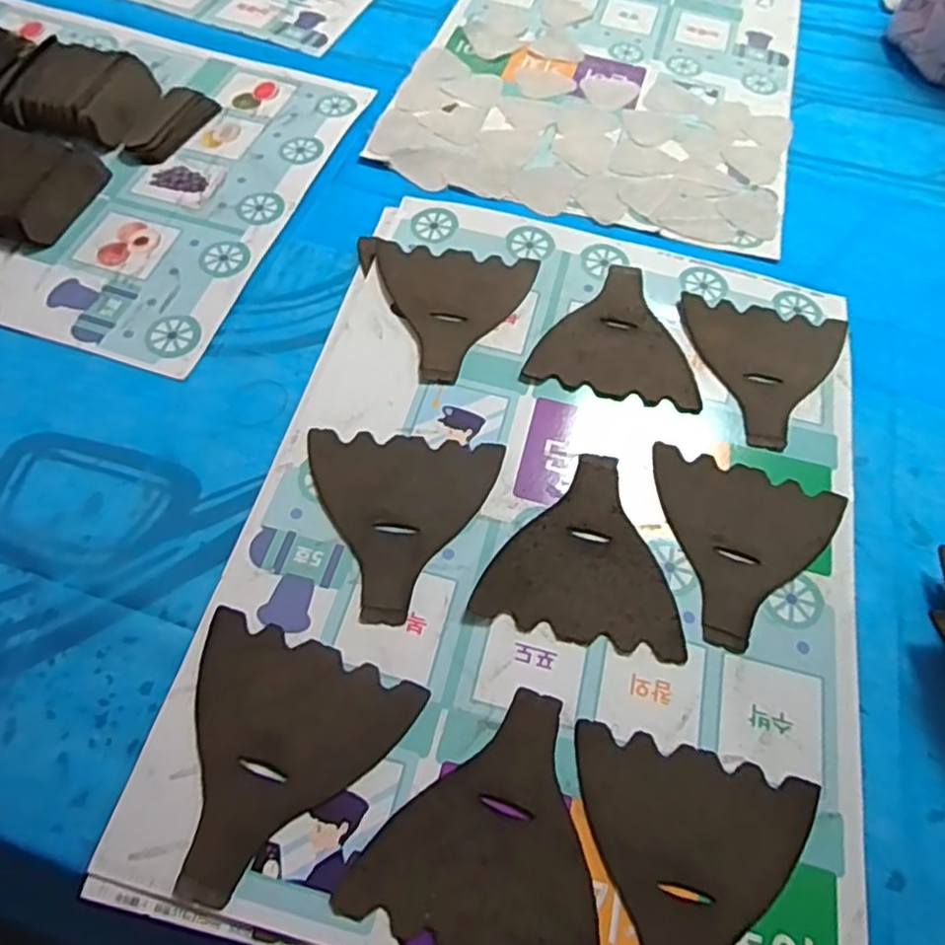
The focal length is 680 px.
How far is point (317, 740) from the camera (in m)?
0.367
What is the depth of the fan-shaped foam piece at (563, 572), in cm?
44.2
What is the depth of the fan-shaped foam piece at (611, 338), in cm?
53.5
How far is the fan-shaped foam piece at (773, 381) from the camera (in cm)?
52.7
